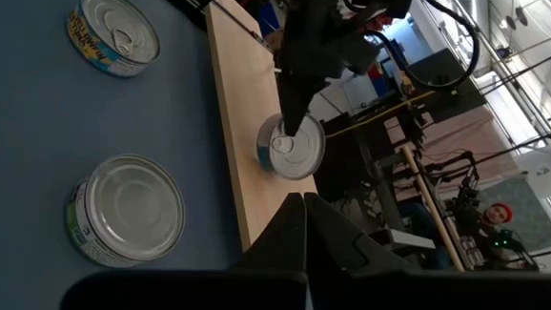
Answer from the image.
How much farther than the spot at 258,258 is the spot at 543,243 from the camera?
Answer:
Roughly 2.757 m farther from the camera.
Which of the two, the spot at 357,53 or the spot at 15,52, is further from the camera?
Answer:
The spot at 357,53 is further away.
If I'm looking through this camera, how far away is the spot at 130,217?
Answer:
I'd say 0.230 m.
How do the spot at 53,138 and the spot at 327,230 compare, which is closer to the camera?
Answer:
The spot at 327,230 sits closer.
Estimate the distance that separates the spot at 130,217 and the spot at 543,243.
Answer:
About 3.701 m apart.
